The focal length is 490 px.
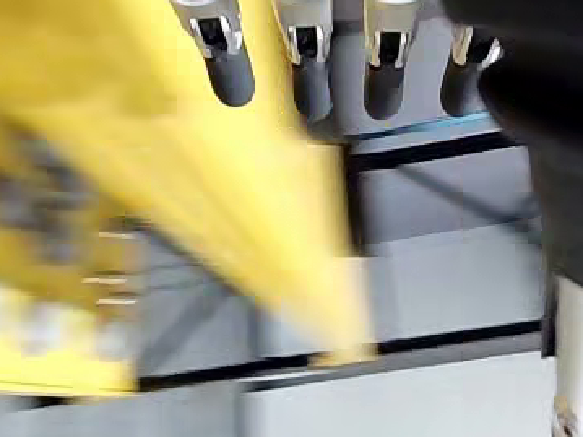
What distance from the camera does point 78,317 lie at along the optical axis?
32.50 inches

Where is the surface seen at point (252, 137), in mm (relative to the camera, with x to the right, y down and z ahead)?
(-17, -38, 238)

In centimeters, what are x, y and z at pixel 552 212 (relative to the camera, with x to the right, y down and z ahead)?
(3.2, -0.1, 5.6)

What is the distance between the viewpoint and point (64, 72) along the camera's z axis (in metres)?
0.174

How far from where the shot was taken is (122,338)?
2.902ft

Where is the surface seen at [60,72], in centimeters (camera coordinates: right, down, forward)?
(-7.2, -4.7, 17.4)

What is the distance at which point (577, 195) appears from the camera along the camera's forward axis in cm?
5.1

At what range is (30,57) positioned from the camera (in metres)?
0.171

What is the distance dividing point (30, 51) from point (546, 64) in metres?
0.162

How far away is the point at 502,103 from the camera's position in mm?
55

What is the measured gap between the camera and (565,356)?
6.6 cm

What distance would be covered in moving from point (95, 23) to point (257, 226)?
0.136m

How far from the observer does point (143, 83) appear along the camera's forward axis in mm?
170

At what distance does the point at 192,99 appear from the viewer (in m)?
0.178
